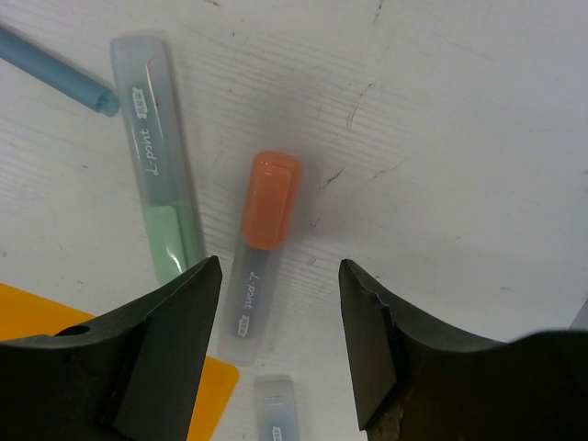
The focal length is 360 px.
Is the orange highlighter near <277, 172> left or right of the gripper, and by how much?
Left by 0.002 m.
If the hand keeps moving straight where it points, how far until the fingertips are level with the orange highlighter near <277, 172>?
0.041 m.
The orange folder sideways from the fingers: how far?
Left by 0.144 m.
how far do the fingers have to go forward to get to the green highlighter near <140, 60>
0.073 m.
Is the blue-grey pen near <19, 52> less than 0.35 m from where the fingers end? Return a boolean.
True
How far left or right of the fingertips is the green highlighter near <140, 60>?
Left by 0.062 m.
